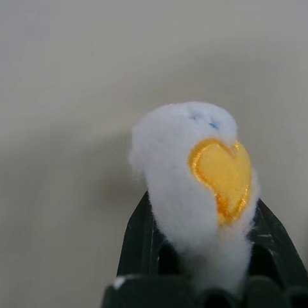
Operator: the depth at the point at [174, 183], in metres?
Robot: About 0.063 metres from the camera.
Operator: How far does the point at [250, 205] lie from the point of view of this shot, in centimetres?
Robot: That's 6.6 centimetres.
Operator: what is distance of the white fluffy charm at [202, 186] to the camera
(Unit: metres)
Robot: I'd say 0.061 metres.
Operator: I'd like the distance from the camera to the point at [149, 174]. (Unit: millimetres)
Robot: 70 millimetres from the camera.
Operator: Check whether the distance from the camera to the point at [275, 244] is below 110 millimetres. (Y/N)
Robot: Y.
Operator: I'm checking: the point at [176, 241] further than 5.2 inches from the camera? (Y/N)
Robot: N.
